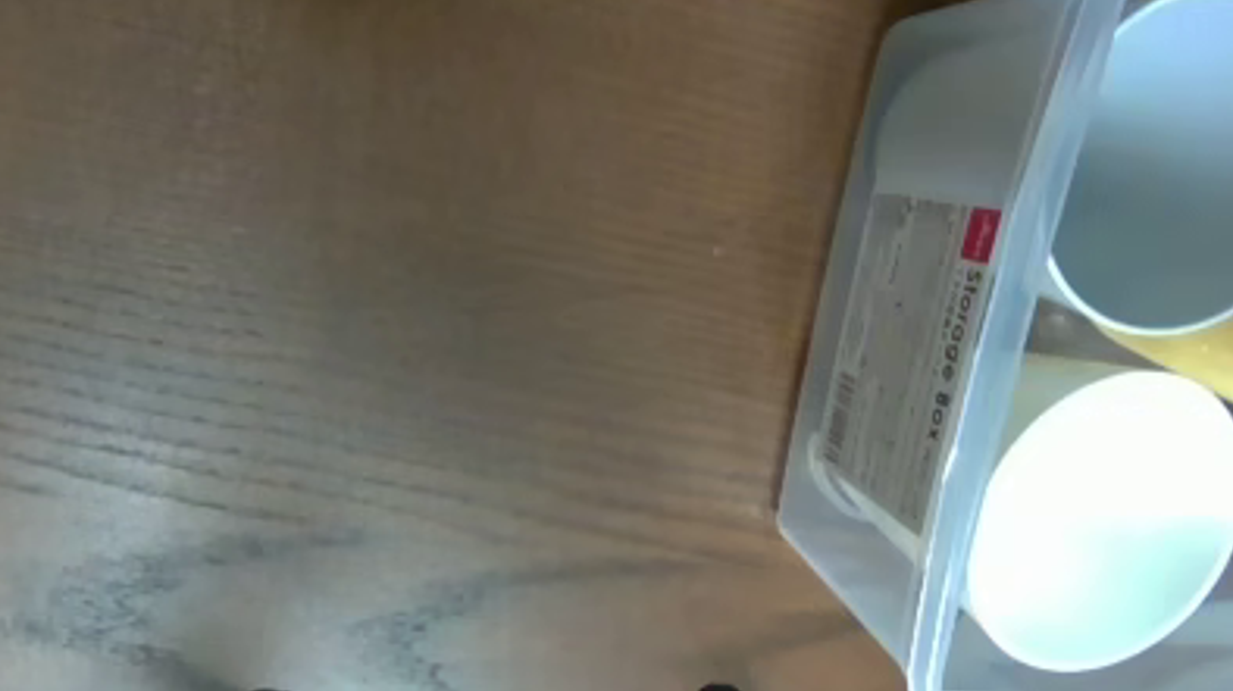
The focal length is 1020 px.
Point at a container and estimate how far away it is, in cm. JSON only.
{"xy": [940, 286], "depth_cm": 24.0}
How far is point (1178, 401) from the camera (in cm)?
23.5
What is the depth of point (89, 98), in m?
0.257
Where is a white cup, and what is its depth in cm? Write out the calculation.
Pixel: (1112, 508)
Endpoints: (1066, 669), (1155, 373)
Size in pixels = √((1155 - 1066)² + (669 - 373)²) = 309 px
Real size ≈ 7.5 cm
Depth = focal length · real size / size in pixels = 1020 · 7.5 / 309 = 24.8 cm
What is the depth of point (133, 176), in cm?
26.4
